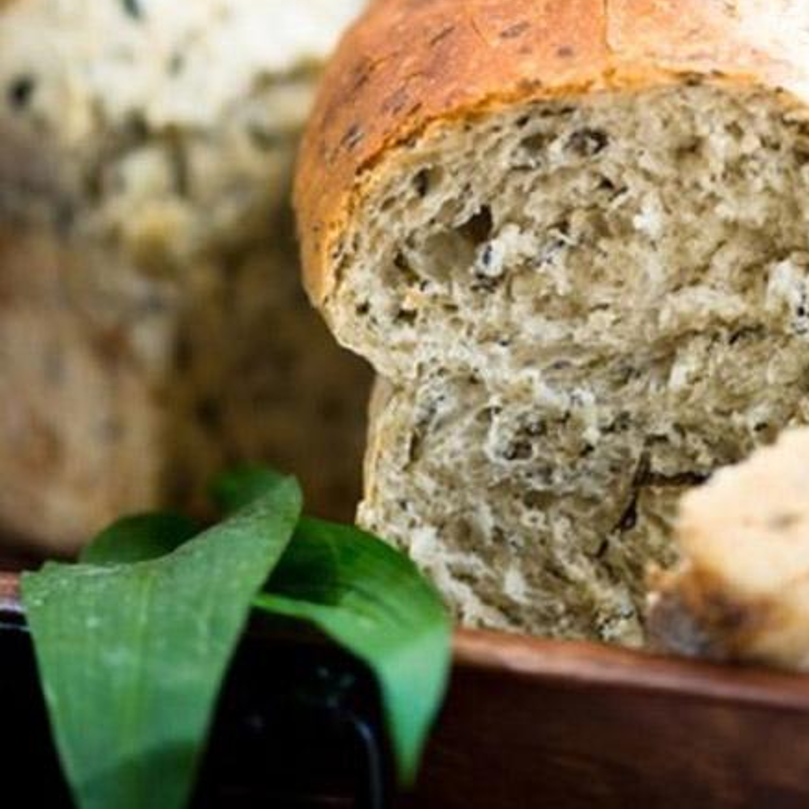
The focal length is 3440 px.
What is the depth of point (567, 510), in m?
0.57
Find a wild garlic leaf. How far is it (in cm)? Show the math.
Location: (361, 610)
Opposite edges: (246, 470), (438, 706)
Size in the image = √((438 - 246)² + (706 - 470)²) = 304 px
Actual size ≈ 4.5 cm
Depth = focal length × actual size / size in the image = 3440 × 4.5 / 304 = 50.9 cm
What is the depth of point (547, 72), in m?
0.54
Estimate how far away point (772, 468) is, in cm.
48.8
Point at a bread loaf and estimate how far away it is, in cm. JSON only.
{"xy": [617, 218], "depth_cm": 55.3}
